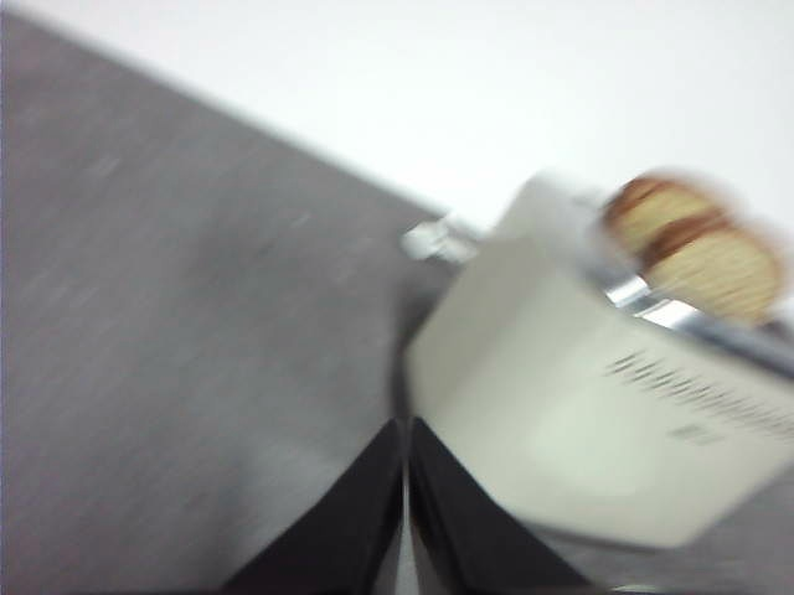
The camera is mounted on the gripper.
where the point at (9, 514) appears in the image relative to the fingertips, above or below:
Below.
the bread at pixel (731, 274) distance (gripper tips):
11.1 inches.
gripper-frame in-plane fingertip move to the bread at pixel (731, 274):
Right: 7.4 inches; down: 1.2 inches.
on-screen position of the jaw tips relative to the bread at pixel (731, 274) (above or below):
Below.
